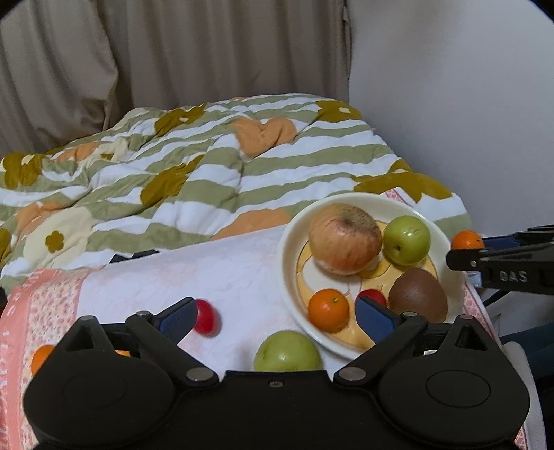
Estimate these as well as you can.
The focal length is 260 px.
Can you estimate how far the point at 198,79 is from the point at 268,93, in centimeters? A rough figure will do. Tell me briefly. Close to 38 centimetres.
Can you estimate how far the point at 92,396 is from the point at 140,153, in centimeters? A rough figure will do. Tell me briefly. Close to 96 centimetres.
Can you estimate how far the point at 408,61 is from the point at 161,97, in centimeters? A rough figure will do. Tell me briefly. Close to 113 centimetres.
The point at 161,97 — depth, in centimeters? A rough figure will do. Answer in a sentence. Its depth is about 107 centimetres.
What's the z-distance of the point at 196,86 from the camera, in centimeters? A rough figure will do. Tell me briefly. Somewhere near 109 centimetres.
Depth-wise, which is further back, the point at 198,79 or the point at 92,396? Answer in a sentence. That would be the point at 198,79.
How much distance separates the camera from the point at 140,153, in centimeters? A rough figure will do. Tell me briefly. Somewhere near 81 centimetres.
